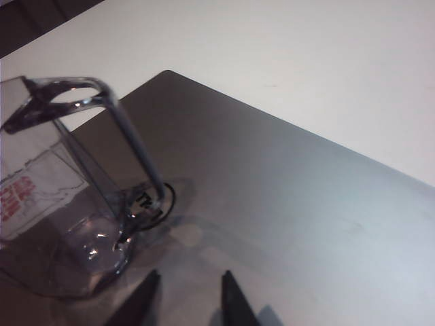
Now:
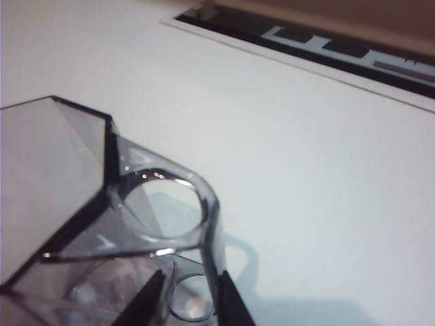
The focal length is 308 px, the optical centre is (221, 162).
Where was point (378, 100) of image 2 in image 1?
out of view
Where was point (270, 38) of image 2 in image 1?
out of view
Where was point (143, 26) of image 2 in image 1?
out of view
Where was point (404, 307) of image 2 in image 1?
out of view
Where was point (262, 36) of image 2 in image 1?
out of view
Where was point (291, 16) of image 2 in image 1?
out of view
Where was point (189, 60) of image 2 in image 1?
out of view
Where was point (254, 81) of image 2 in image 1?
out of view
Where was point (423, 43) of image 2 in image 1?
out of view
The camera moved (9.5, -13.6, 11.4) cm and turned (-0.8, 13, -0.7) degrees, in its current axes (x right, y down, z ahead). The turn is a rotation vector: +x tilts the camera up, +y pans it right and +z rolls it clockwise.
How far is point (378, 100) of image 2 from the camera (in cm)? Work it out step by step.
In image 1: out of view, so can't triangulate
Depth ≈ 24.4 cm
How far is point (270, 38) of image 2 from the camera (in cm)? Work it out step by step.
In image 1: out of view, so can't triangulate
Depth ≈ 33.7 cm
